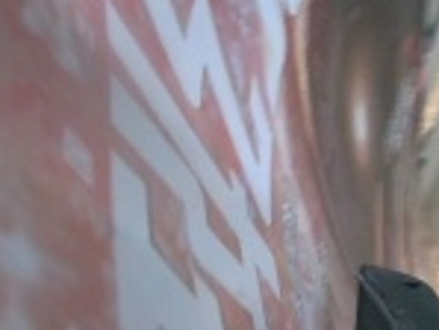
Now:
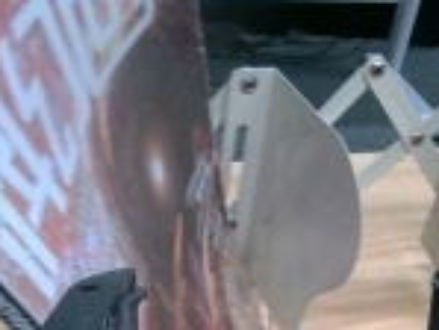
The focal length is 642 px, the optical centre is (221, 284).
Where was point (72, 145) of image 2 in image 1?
[261, 122]
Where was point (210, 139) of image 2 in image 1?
[420, 52]
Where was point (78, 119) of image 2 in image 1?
[268, 67]
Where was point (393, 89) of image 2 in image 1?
out of view
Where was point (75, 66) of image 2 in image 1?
out of view
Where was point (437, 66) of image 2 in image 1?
out of view
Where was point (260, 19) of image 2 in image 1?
out of view
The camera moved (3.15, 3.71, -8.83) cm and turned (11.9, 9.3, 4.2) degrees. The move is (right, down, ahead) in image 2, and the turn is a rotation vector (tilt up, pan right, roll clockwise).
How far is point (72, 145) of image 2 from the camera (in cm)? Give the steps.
Same point in image 1: (261, 122)
Lens distortion: small
Without the rotation = (261, 122) rotated by (-11.9, -9.3, -4.2) degrees = (150, 260)
Shift in y = 260 - 145 = 115 px
Pixels from centre = 260 - 284 = -24 px
Depth = (focal length × move down - pixels from centre × move ahead) / shift = (642 × 3.71 - (-24) × (-8.83)) / 115 = (2381.82 - 211.92) / 115 = 2169.9 / 115 = 18.9 cm
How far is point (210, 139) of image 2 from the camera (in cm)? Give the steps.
Same point in image 1: (420, 52)
Lens distortion: small
Without the rotation = (420, 52) rotated by (-11.9, -9.3, -4.2) degrees = (292, 190)
Shift in x = 292 - 210 = 82 px
Pixels from centre = 292 - 221 = 71 px
Depth = (focal length × move right - pixels from centre × move ahead) / shift = (642 × 3.15 - 71 × (-8.83)) / 82 = (2022.3 - (-626.93)) / 82 = 2649.23 / 82 = 32.3 cm
